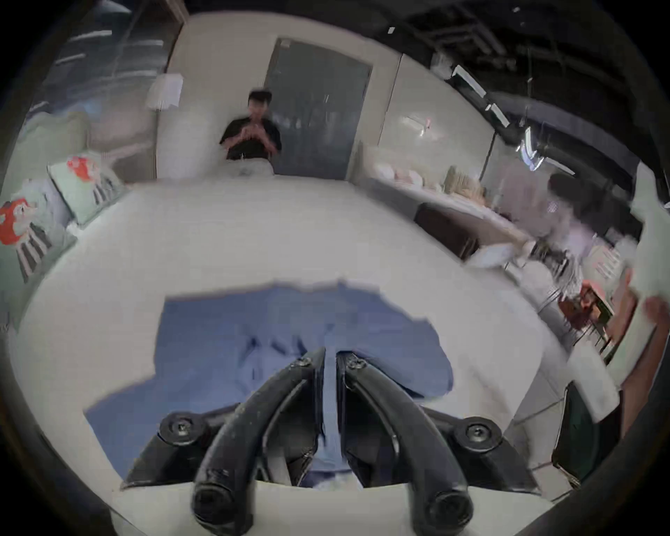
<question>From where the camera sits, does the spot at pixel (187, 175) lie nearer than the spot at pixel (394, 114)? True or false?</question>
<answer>true</answer>
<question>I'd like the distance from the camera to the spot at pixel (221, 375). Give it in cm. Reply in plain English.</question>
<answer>As far as I can tell, the spot at pixel (221, 375) is 19 cm from the camera.</answer>
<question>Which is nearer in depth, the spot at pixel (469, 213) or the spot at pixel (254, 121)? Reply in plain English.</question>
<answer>Looking at the spot at pixel (469, 213) and the spot at pixel (254, 121), the camera sits closer to the spot at pixel (254, 121).</answer>
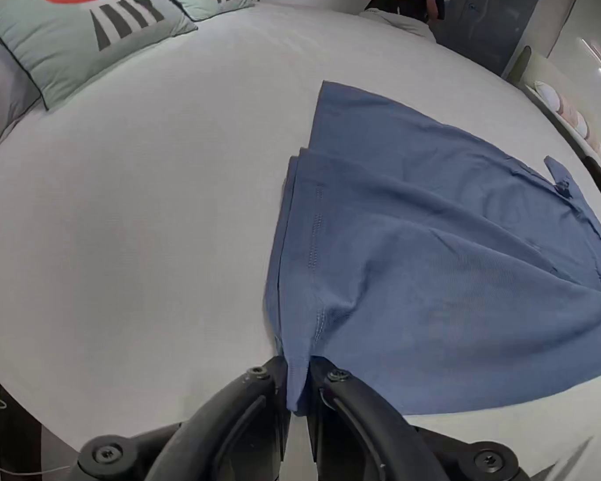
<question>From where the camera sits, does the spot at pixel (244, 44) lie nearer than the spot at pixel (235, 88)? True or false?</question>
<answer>false</answer>
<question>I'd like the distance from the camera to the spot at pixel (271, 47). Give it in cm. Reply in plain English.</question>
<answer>As far as I can tell, the spot at pixel (271, 47) is 37 cm from the camera.</answer>
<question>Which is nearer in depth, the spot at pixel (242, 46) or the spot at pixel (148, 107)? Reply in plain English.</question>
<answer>Looking at the spot at pixel (242, 46) and the spot at pixel (148, 107), the camera sits closer to the spot at pixel (148, 107).</answer>
